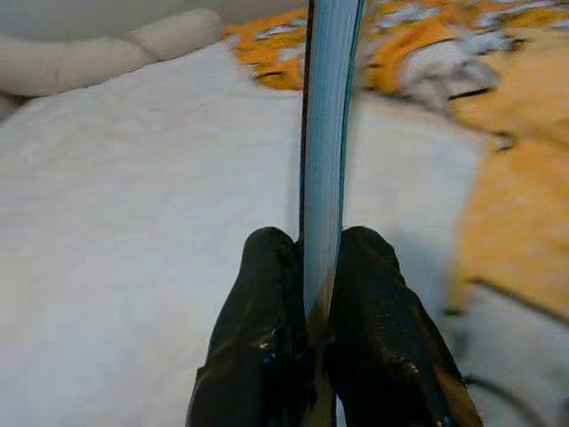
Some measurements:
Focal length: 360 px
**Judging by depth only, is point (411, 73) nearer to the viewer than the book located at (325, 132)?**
no

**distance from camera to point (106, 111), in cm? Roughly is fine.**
about 85 cm

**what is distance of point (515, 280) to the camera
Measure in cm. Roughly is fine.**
about 28 cm

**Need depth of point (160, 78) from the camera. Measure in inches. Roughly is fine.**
about 37 in

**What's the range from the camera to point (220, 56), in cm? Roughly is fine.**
about 99 cm

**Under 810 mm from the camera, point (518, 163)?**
yes

